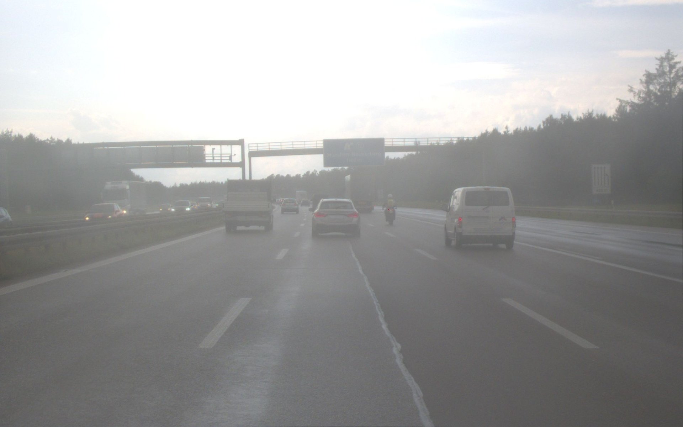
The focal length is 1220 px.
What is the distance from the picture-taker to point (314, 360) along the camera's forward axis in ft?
37.8

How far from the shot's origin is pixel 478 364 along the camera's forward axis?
440 inches

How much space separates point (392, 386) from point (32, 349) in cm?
447

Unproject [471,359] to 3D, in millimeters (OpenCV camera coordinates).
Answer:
(1244, 1414, 11505)

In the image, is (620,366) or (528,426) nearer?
(528,426)

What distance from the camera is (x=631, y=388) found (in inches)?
386

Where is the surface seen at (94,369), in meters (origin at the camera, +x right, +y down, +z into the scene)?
(-2.17, 1.41, 10.81)

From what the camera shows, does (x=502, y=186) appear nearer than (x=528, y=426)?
No

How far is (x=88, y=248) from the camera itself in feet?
101

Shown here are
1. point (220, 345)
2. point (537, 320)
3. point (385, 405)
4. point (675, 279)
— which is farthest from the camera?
point (675, 279)

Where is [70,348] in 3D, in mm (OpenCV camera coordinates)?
(-2749, 1416, 12465)

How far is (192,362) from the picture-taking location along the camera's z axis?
1143 cm

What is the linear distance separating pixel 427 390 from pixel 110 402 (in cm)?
247

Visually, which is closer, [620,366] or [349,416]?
[349,416]

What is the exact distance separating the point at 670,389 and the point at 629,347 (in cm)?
289

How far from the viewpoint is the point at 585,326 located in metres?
14.6

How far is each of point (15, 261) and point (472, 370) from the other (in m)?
15.9

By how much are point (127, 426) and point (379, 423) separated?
5.57 ft

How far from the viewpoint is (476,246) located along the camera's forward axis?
34100 mm

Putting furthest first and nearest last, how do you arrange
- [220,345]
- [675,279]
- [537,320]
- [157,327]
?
1. [675,279]
2. [537,320]
3. [157,327]
4. [220,345]

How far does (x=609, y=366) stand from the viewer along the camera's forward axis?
1141 cm

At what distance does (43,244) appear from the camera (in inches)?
1055

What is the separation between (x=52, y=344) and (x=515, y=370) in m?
4.88
